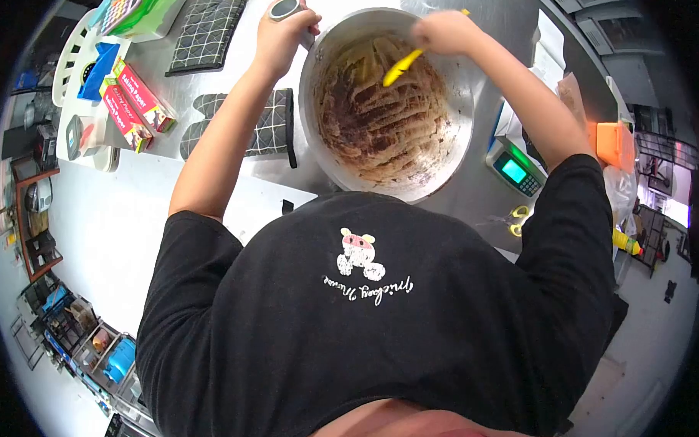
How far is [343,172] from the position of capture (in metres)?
0.386

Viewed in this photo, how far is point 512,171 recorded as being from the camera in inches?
19.94

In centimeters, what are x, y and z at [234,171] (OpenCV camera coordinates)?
(-15.0, -6.2, 27.9)

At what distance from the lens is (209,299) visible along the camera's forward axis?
154 mm

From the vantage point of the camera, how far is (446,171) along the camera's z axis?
464 mm

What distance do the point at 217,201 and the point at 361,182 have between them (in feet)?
0.788

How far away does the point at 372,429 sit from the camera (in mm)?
97

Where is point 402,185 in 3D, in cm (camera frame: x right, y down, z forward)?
(10.5, -6.5, 45.6)

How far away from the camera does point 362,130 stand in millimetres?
442

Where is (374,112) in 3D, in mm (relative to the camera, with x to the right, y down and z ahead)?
(50, -213, 439)

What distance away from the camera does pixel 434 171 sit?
471 mm

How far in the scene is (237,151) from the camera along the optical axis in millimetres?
258

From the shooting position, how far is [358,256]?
205mm
